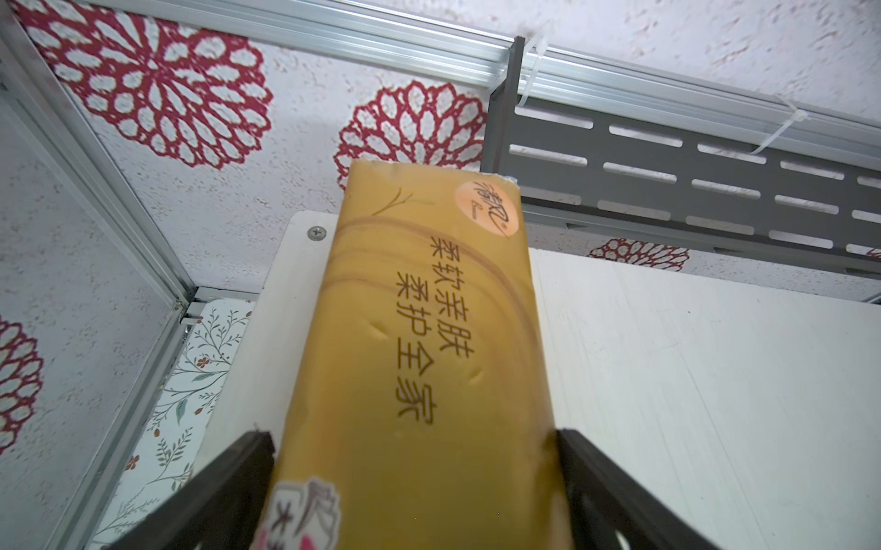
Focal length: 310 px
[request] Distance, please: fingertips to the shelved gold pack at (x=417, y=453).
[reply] 0.026 metres
